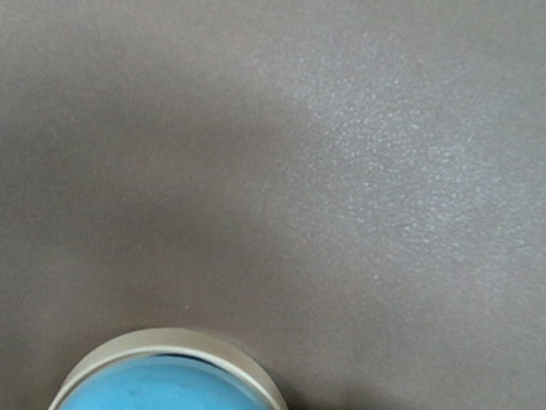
Q1. Please tell me the depth of pixel x=90, y=340 as seen from the camera. Measure in inches. Just the number.
A1. 5.6

Q2. i need the depth for pixel x=250, y=317
Measure in inches. Just the number.
A2. 5.6

Q3. Could you estimate how far pixel x=210, y=41 is from the camera in inches? Just the number.
A3. 5.4

Q4. How far is pixel x=250, y=317 away from pixel x=255, y=92 in inches? Just the number.
A4. 2.2

